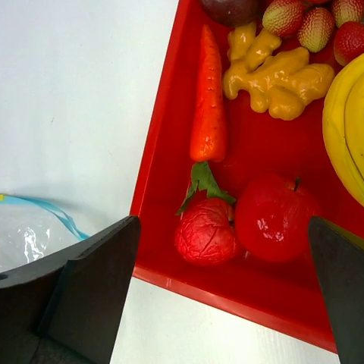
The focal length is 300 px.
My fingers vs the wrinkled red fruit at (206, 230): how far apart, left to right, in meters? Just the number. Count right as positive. -0.016
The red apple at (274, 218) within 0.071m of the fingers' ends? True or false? false
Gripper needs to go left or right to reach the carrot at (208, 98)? left
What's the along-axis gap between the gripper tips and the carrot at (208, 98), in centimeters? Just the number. 18.0
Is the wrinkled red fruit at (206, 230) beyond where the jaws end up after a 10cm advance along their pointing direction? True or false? false
